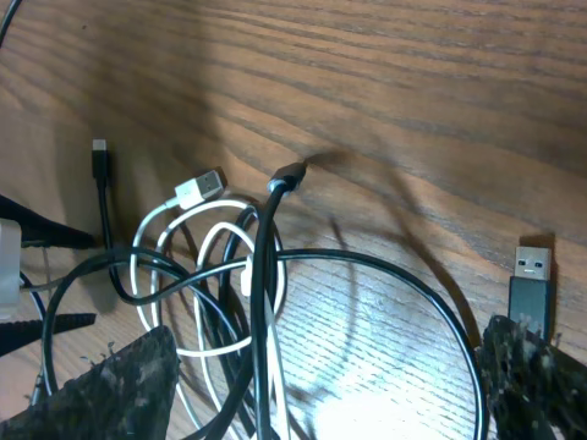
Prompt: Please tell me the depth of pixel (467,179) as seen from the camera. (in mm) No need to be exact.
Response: 165 mm

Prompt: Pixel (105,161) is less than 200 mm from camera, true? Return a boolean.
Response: false

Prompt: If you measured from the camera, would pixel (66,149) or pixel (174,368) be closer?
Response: pixel (174,368)

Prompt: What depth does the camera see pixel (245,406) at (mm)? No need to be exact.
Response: 215 mm

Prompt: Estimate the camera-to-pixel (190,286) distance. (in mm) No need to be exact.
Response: 226 mm

